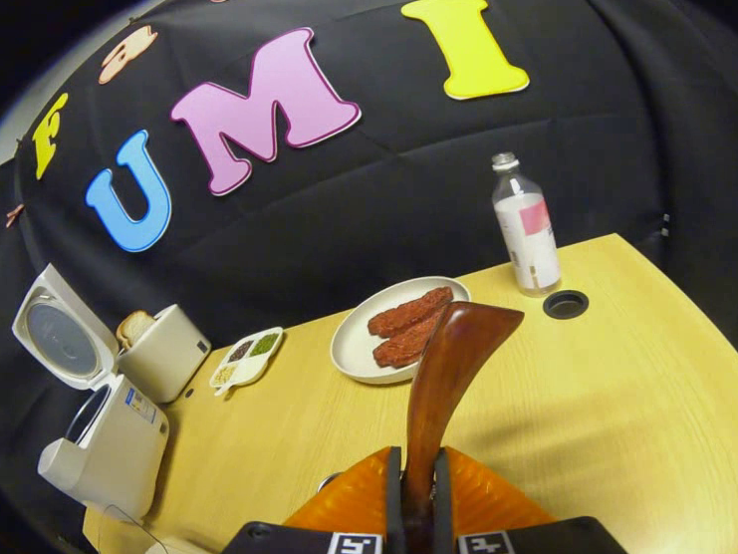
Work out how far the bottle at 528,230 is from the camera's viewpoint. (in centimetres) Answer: 31.6 centimetres.
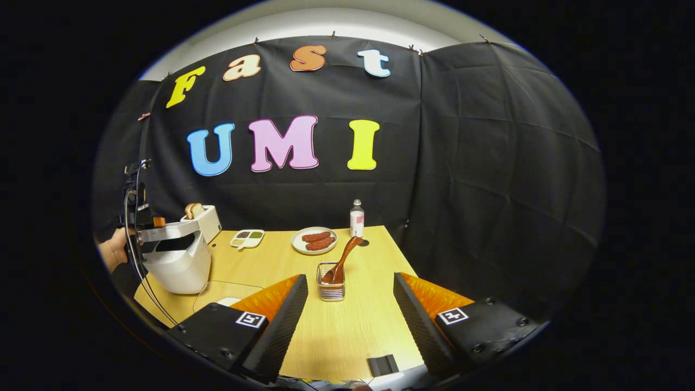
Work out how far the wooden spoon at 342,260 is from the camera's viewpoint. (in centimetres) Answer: 46.7 centimetres.
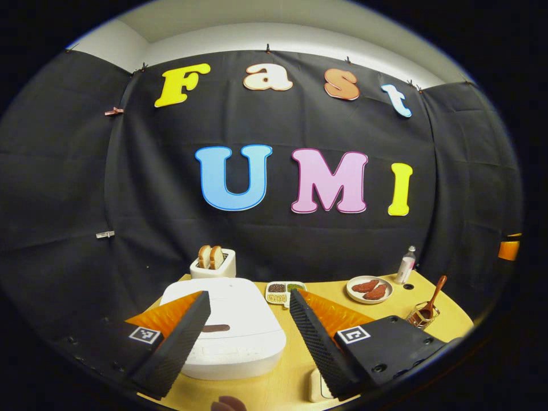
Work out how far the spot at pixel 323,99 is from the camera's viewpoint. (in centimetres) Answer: 70.8 centimetres.
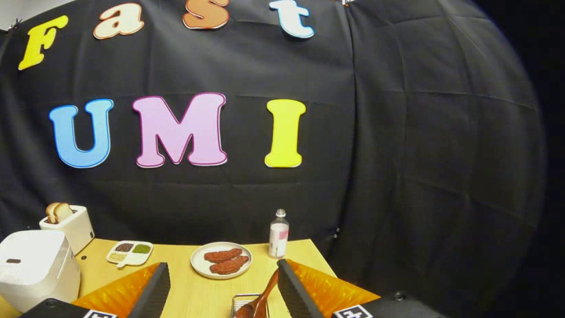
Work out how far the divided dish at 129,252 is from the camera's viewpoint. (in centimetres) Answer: 57.1 centimetres.
